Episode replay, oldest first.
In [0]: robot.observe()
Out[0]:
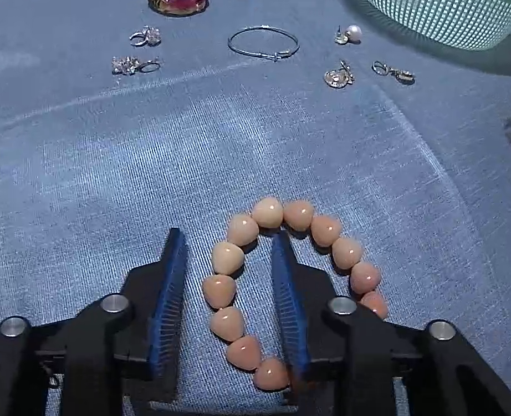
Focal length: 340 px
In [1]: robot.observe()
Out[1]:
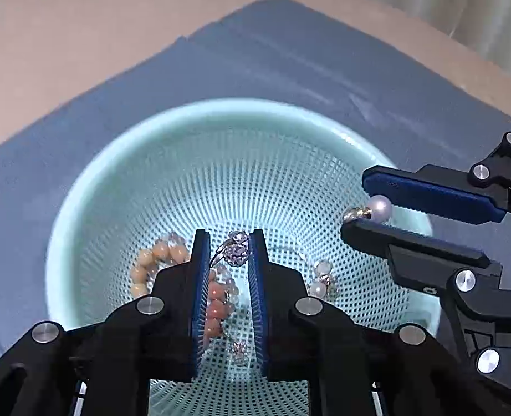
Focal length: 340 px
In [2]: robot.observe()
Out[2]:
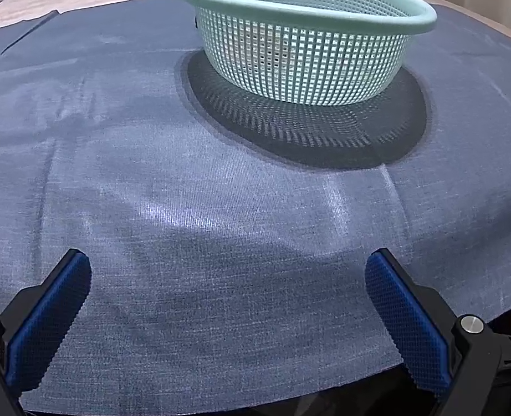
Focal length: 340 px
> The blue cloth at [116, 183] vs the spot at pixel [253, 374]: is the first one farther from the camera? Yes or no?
Yes.
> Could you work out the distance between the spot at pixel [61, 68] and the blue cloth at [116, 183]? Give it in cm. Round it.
17
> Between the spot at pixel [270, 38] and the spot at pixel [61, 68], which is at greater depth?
spot at pixel [61, 68]
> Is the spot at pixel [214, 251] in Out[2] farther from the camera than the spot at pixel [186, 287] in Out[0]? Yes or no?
Yes.
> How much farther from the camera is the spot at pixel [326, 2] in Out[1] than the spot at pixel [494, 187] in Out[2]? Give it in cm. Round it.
28
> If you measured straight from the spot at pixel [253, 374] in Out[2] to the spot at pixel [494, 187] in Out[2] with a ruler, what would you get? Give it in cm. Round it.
20
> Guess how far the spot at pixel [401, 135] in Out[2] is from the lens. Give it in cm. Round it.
22
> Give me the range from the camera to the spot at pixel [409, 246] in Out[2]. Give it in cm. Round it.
18
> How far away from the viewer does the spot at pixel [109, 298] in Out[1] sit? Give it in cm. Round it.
18
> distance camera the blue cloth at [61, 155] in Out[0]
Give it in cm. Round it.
13
